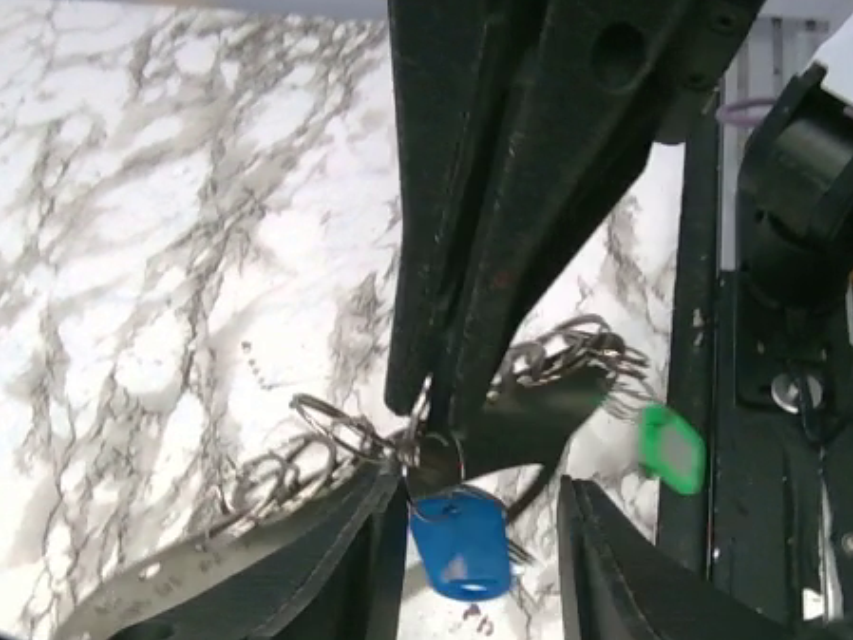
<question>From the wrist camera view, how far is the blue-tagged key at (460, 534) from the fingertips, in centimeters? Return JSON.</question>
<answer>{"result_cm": 2.1}</answer>
